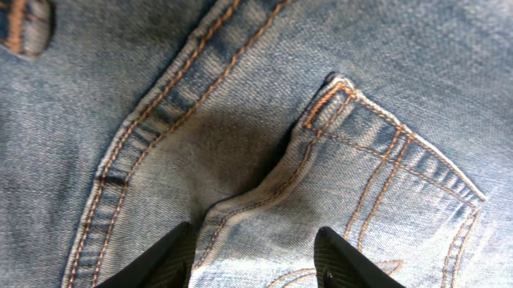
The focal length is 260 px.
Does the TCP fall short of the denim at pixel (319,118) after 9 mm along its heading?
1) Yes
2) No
1
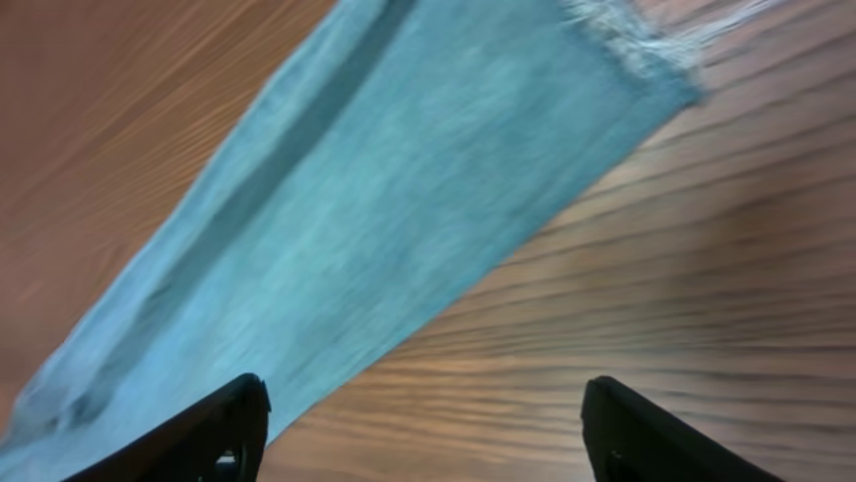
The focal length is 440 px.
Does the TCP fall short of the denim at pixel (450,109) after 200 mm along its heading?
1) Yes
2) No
2
